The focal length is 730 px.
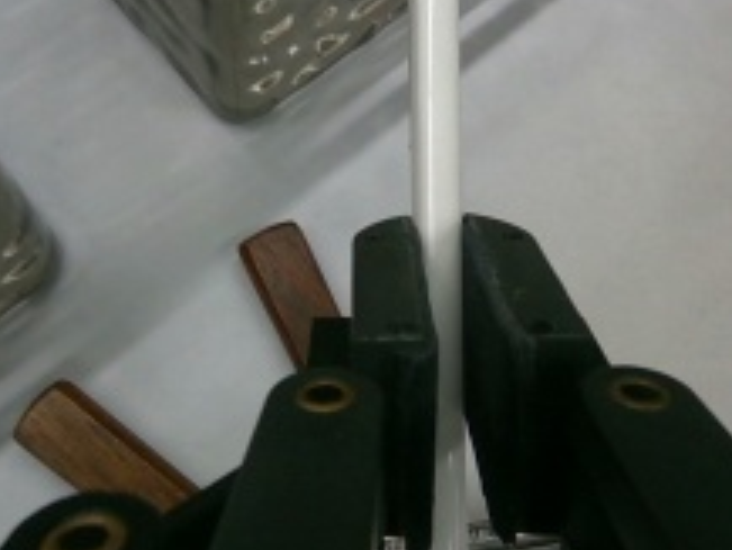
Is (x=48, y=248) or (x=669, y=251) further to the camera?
(x=669, y=251)

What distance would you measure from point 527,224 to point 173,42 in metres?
0.10

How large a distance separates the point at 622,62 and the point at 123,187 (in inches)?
5.86

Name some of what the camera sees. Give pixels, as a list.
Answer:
- chopstick [436,75]

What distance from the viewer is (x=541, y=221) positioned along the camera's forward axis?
0.654 ft

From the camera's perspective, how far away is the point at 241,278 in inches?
7.27

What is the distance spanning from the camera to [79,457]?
0.527ft

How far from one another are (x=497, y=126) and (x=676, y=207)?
5.6 cm

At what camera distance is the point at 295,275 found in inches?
6.94

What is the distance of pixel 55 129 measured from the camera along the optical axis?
0.617 feet

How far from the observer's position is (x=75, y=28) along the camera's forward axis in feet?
0.64

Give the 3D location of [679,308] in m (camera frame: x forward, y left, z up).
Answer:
(0.198, -0.085, -0.009)

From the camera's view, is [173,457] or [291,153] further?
[291,153]

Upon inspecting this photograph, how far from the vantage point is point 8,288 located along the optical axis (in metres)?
0.16

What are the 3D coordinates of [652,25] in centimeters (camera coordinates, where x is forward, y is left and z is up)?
(22.1, -8.9, 7.8)

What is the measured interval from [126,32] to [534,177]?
0.12 metres

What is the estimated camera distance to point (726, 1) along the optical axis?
0.23 meters

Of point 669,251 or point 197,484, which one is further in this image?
point 669,251
